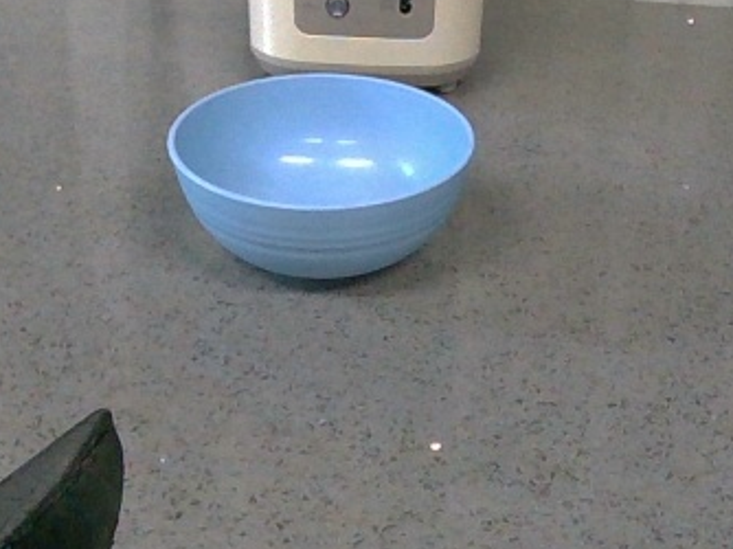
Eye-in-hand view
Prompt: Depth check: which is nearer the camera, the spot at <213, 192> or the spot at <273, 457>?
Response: The spot at <273, 457>, by the look of it.

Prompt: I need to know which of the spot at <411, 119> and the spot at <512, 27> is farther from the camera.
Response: The more distant is the spot at <512, 27>.

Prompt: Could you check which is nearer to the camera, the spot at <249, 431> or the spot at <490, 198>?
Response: Pretty sure it's the spot at <249, 431>.

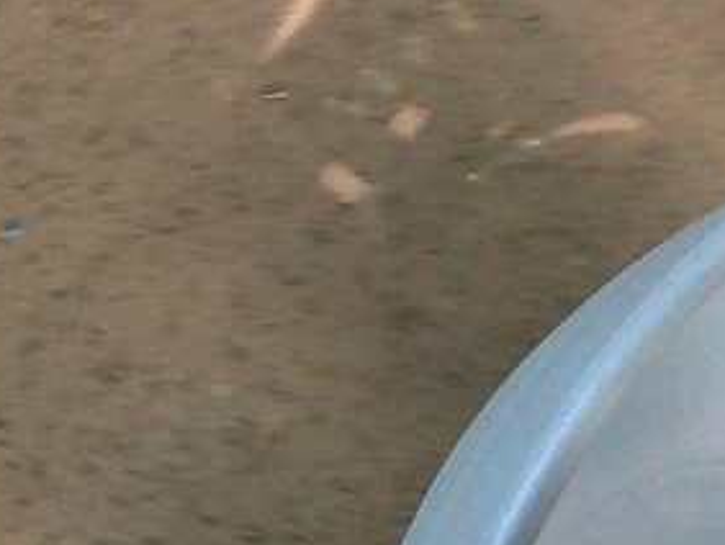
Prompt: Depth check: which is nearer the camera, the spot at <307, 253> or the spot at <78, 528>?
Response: The spot at <78, 528>, by the look of it.

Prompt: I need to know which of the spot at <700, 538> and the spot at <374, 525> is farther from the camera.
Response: The more distant is the spot at <374, 525>.

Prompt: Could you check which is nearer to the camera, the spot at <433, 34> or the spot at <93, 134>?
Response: Pretty sure it's the spot at <93, 134>.

